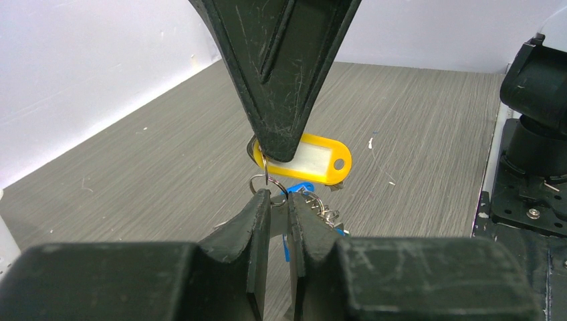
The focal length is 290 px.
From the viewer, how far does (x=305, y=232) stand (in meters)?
0.089

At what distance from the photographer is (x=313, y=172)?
137mm

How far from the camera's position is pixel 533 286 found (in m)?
0.252

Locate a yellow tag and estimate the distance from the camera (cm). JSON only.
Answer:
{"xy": [314, 159], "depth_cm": 13.6}

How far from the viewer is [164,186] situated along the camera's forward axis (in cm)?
44.6

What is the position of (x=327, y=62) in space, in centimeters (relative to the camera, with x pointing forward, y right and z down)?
(11.8, 1.8, -4.1)

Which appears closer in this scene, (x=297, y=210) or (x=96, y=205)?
(x=297, y=210)

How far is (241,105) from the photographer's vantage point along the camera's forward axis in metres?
0.612

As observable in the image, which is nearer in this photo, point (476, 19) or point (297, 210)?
point (297, 210)

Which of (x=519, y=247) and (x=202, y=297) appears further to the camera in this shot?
(x=519, y=247)

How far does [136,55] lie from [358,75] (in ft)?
1.717

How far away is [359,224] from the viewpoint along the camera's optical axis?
1.094ft

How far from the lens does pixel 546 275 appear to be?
0.839ft

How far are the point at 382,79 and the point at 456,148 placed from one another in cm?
24.9

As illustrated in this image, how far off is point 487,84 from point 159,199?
1.936 ft

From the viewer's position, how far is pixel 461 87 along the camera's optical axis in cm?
52.1

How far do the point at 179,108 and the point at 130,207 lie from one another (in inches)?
11.64

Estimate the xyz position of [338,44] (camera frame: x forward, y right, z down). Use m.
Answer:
(0.116, 0.022, -0.047)
